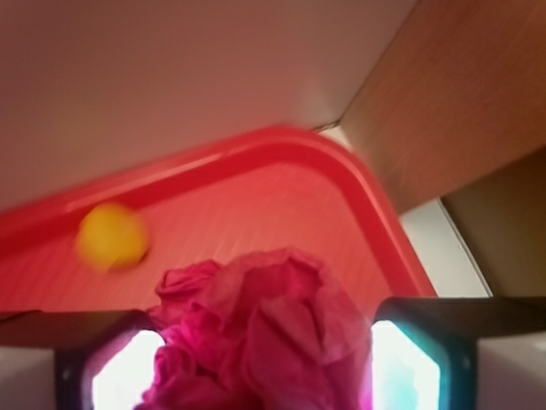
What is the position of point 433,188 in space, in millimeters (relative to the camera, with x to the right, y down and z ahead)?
(85, -9, 171)

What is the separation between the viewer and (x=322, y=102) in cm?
19.5

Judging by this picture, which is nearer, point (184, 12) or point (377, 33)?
point (184, 12)

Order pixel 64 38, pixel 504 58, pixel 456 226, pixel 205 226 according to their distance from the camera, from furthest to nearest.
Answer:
pixel 456 226 > pixel 205 226 > pixel 504 58 > pixel 64 38

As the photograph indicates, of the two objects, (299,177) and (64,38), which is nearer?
(64,38)

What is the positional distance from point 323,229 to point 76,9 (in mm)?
158

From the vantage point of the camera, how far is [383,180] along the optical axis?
0.671 ft

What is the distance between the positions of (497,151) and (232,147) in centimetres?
13.0

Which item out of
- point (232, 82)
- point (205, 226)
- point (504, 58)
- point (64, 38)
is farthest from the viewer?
point (205, 226)

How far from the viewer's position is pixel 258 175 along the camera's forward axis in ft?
0.655

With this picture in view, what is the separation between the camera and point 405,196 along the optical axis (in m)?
0.192

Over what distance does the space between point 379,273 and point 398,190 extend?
0.051 m

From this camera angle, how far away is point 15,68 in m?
0.090

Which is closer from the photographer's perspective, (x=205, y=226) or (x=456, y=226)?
(x=205, y=226)

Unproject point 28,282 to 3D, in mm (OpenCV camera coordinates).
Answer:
(-128, 40, 151)

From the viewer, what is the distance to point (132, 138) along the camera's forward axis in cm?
14.9

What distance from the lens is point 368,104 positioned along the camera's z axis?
0.194 m

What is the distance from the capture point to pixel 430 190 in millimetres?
173

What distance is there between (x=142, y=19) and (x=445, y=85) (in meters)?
0.127

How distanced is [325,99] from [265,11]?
0.083 m

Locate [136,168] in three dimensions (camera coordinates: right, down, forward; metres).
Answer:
(-0.075, -0.020, 0.171)

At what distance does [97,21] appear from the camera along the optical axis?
0.091 m

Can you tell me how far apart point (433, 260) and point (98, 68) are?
0.708 ft
